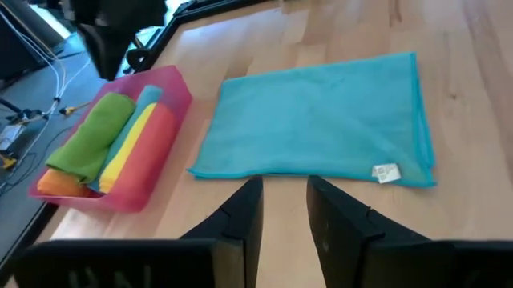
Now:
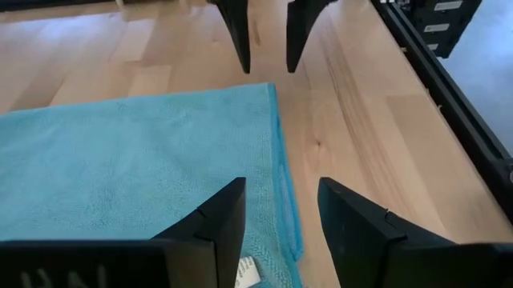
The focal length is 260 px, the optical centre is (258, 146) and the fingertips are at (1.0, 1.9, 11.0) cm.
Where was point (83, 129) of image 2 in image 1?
[271, 89]
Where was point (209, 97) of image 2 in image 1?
[358, 65]
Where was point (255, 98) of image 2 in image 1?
[397, 64]
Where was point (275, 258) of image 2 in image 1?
[412, 165]
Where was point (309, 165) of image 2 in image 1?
[444, 113]
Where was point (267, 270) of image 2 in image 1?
[406, 172]
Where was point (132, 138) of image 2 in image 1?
[304, 94]
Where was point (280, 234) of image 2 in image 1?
[417, 152]
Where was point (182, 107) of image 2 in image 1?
[338, 73]
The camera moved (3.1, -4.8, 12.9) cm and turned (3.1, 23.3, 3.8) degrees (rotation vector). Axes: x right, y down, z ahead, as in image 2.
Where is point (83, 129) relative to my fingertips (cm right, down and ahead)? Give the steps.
Match in image 1: (271, 89)
Lens distortion: small
Corrected for the turn = (271, 89) rotated by (-3.1, -23.3, -3.8) degrees = (158, 103)
Parallax in x = 158 - 83 = 75 px
Pixels from centre = 158 - 258 = -100 px
Depth = (focal length * move right - pixels from centre * move ahead) / parallax = (260 * 3.1 - (-100) * 12.9) / 75 = (806 - (-1290)) / 75 = 2096 / 75 = 27.9 cm
Right of the camera ≈ -19.0 cm
Down from the camera ≈ -1.9 cm
From the fingertips = (right, down, depth) - fingertips = (-19.0, -1.9, 27.9) - (1.0, 1.9, 11.0) = (-20.0, -3.8, 16.9) cm
Would closing now pinch that exact spot? no
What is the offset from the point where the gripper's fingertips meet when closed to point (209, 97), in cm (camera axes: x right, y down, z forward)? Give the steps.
Match in image 1: (358, 65)
Lens distortion: small
Corrected for the turn = (358, 65) rotated by (-3.1, -23.3, -3.8) degrees = (243, 82)
Parallax in x = 243 - 209 = 34 px
Pixels from centre = 243 - 258 = -15 px
Depth = (focal length * move right - pixels from centre * move ahead) / parallax = (260 * 3.1 - (-15) * 12.9) / 34 = (806 - (-193.5)) / 34 = 999.5 / 34 = 29.4 cm
Right of the camera = (x - centre x) * depth / focal length = (209 - 258) * 29.4 / 260 = -5.5 cm
Down from the camera = (y - centre y) * depth / focal length = (97 - 146) * 29.4 / 260 = -5.5 cm
From the fingertips = (right, down, depth) - fingertips = (-5.5, -5.5, 29.4) - (1.0, 1.9, 11.0) = (-6.5, -7.4, 18.4) cm
Would closing now pinch that exact spot? no
